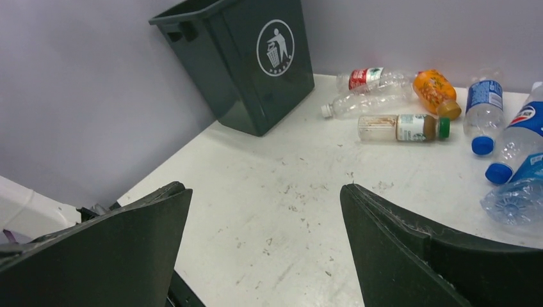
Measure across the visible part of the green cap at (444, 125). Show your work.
Real size ≈ 3.9 cm
Edges: (444, 118), (444, 138)
Size in the image = 138 − 118 = 20 px
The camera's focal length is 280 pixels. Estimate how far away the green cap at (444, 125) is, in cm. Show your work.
Depth = focal length × real size ÷ size in the image = 280 × 3.9 ÷ 20 = 54.6 cm
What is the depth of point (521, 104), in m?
0.545
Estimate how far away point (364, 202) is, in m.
0.114
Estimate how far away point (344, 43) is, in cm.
77.5
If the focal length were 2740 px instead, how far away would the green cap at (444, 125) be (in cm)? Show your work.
Depth = focal length × real size ÷ size in the image = 2740 × 3.9 ÷ 20 = 534.3 cm
